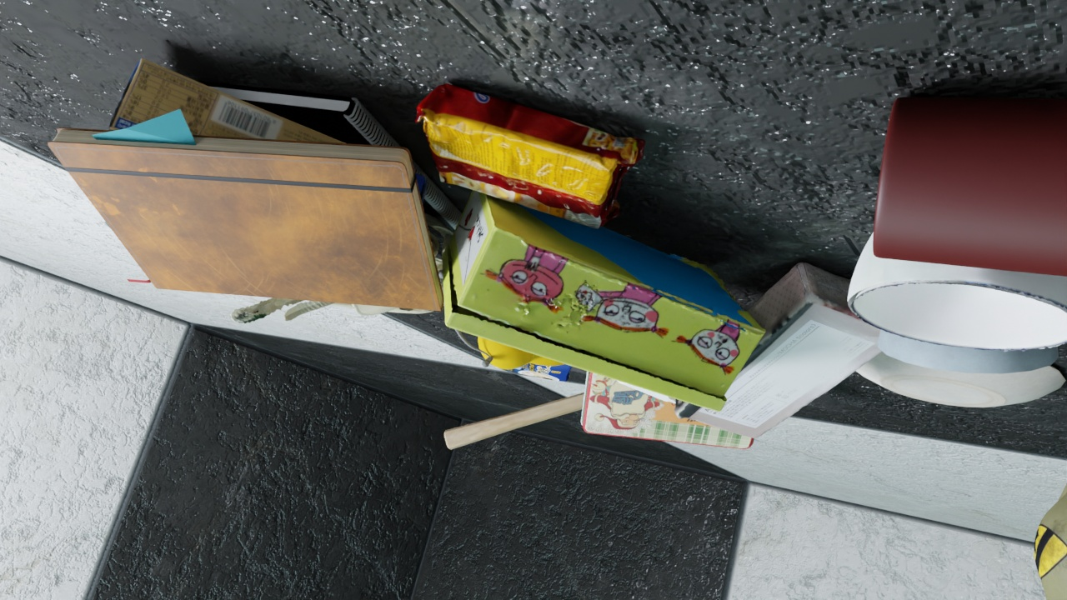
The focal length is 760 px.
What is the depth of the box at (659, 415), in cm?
89.1
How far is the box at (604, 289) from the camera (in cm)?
57.2
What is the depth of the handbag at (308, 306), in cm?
70.4
